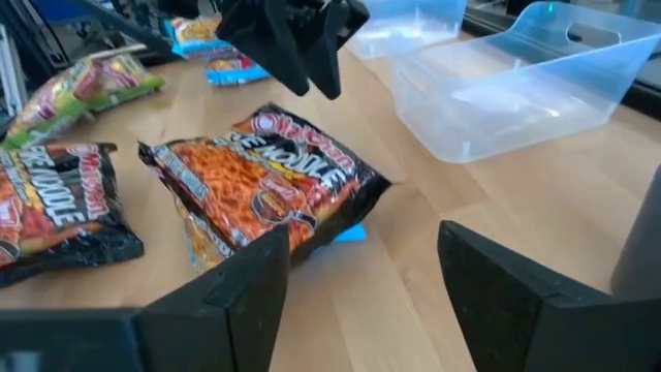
Input: If I'm looking through this camera, how far away is the spot at [180, 75]?
A) 322 millimeters B) 185 millimeters C) 559 millimeters D) 971 millimeters
Output: C)
Input: Seen from the camera, which is farther off, the spot at [459, 38] or the spot at [156, 224]?
A) the spot at [459, 38] B) the spot at [156, 224]
Output: A)
Input: quick q: the spot at [452, 249] under 130 millimeters from the cam?
A) No B) Yes
Output: B)
Input: Can you tell how far the spot at [230, 192] is from the camera?
A) 200 millimeters B) 112 millimeters C) 357 millimeters
Output: A)
Input: Distance of the spot at [171, 329] from the lens?
A) 43 millimeters B) 21 millimeters
Output: A)
Input: What is the depth value of the spot at [108, 147]?
A) 328 millimeters B) 642 millimeters C) 85 millimeters D) 167 millimeters
Output: A)
Input: What's the distance between the spot at [156, 224] and the spot at [108, 147]?
A) 107 millimeters B) 177 millimeters
Output: A)
